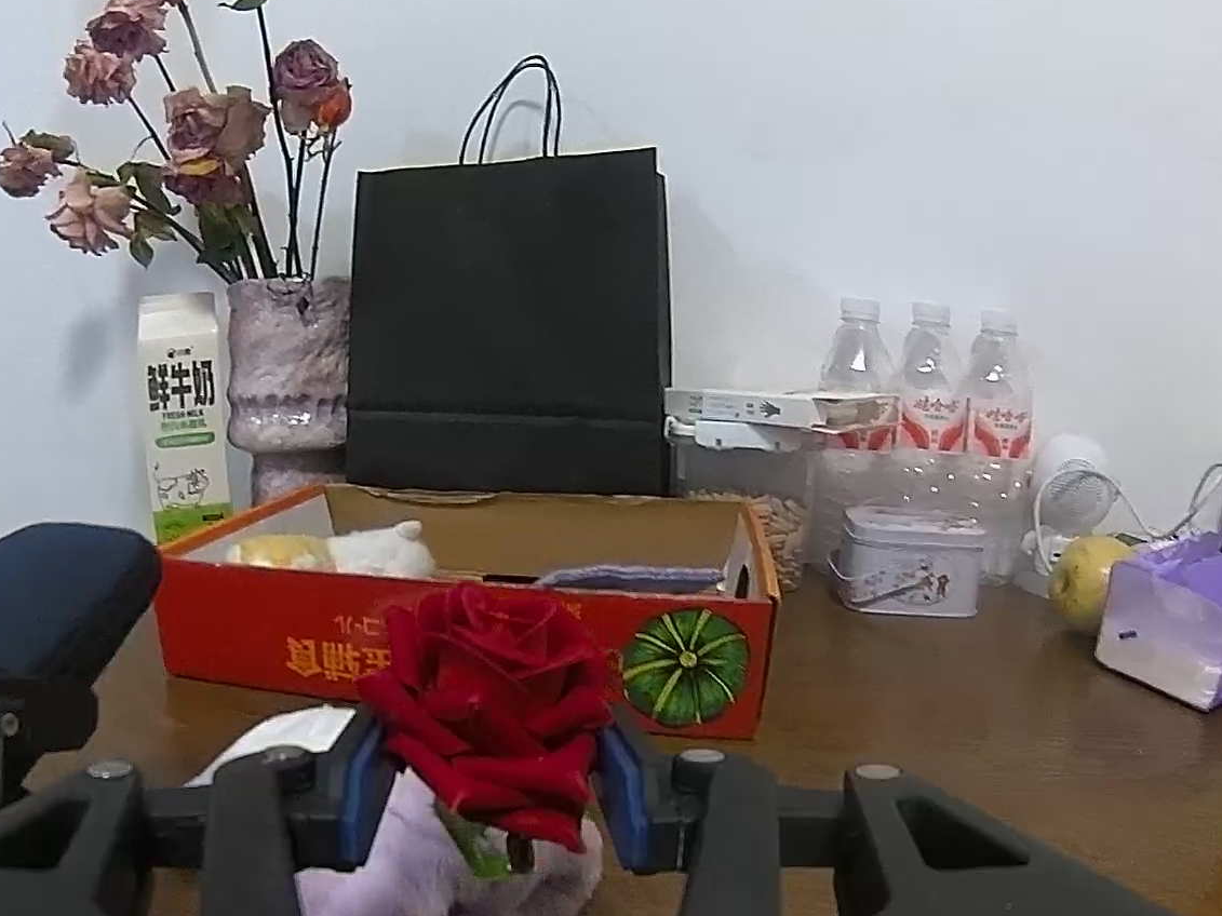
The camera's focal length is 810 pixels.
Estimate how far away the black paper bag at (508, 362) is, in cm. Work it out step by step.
Actual span ≈ 25.6 cm
Edge pixels: (508, 162), (508, 489)
Span in the image = 489 − 162 = 327 px
Depth = focal length × actual span ÷ span in the image = 810 × 25.6 ÷ 327 = 63.4 cm
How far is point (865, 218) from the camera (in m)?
0.592
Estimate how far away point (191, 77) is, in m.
0.746
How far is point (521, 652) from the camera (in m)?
0.127
